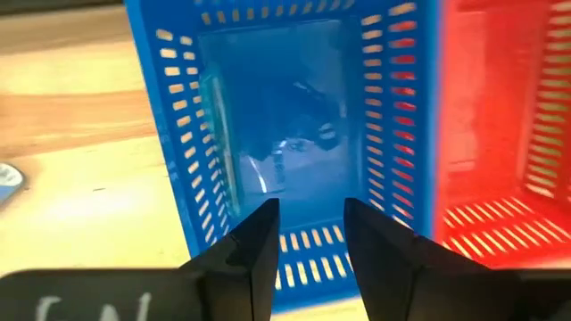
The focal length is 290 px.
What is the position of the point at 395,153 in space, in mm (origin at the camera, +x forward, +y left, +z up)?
(151, -56, 5)

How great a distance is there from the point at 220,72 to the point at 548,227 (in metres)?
0.213

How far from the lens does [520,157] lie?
0.644 ft

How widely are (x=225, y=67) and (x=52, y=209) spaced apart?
0.132 metres

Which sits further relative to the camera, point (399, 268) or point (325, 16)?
point (325, 16)

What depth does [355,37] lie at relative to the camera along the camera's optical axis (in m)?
0.159

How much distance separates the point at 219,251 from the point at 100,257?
15.8 cm

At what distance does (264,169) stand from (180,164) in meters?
0.066

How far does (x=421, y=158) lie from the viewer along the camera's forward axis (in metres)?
0.132

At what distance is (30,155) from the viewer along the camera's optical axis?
0.517 ft

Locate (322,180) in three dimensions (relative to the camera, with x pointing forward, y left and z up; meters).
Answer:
(0.183, -0.022, -0.011)

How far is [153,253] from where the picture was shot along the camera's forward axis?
184 millimetres

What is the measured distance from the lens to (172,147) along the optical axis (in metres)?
0.111

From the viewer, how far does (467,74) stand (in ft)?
0.575

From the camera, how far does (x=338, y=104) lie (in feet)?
0.558

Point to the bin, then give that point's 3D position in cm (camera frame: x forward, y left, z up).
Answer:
(285, 135), at (17.2, 0.1, 1.7)

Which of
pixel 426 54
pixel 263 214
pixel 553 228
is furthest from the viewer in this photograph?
pixel 553 228

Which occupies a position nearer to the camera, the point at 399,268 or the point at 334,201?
the point at 399,268
